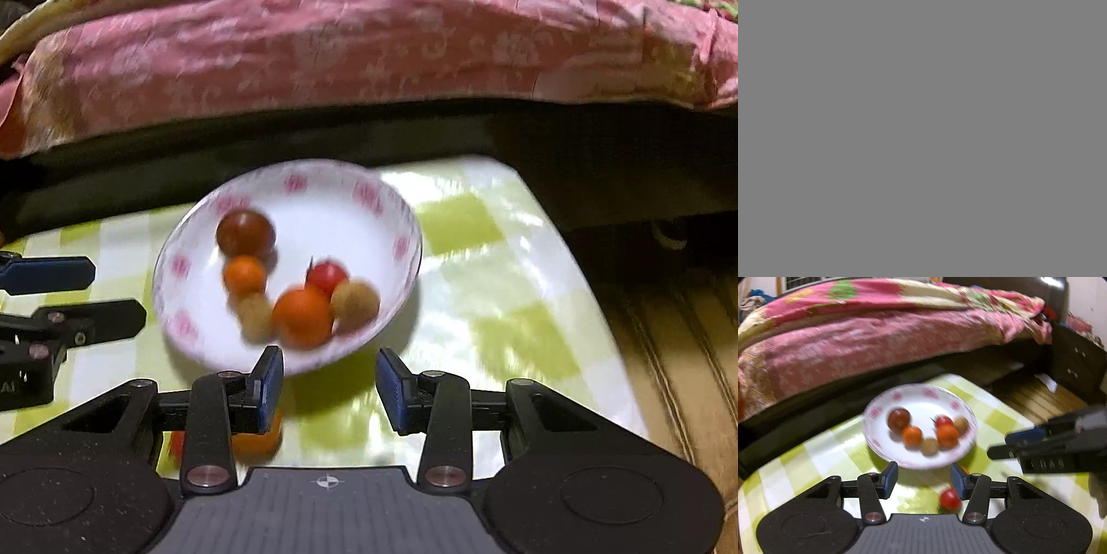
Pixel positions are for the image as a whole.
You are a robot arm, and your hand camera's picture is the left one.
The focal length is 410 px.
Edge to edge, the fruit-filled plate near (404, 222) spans 17 cm.
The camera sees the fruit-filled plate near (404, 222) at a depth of 26 cm.
